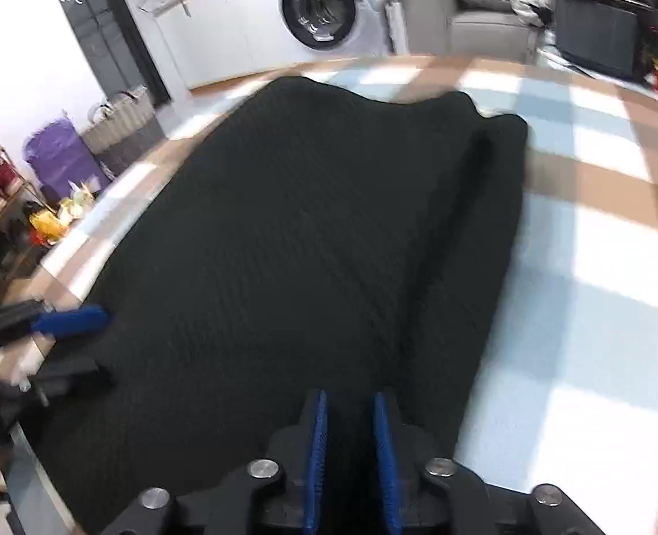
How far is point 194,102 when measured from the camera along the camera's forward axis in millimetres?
2497

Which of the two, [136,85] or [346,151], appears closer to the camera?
[346,151]

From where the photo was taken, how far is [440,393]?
11.5cm

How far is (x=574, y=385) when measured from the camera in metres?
0.12

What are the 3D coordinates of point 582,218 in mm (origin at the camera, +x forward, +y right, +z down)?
(181, 156, -36)

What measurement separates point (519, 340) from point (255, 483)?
13.1cm

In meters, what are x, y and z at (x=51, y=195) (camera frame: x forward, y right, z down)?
(1.204, -1.223, -0.364)

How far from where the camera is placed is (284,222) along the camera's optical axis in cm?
17.7

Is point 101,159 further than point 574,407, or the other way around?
point 101,159

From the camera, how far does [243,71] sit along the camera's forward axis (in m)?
2.26

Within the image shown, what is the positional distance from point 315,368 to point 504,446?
8.1 centimetres

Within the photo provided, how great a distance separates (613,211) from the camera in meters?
0.18

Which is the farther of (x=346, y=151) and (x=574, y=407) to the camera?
(x=346, y=151)

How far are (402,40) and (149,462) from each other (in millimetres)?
1831

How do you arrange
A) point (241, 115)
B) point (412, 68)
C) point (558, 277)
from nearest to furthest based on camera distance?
point (558, 277) < point (241, 115) < point (412, 68)

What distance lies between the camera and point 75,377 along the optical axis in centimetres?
14.4

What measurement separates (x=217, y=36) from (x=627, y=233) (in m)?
2.73

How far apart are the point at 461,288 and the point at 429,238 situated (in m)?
0.03

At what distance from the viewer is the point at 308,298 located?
5.51 inches

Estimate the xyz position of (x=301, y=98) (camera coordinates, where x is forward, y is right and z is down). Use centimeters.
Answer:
(27.3, -2.4, -14.1)

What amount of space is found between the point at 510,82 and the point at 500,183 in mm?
264

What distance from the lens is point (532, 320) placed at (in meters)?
0.15

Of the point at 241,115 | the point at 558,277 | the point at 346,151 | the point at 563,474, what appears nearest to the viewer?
the point at 563,474
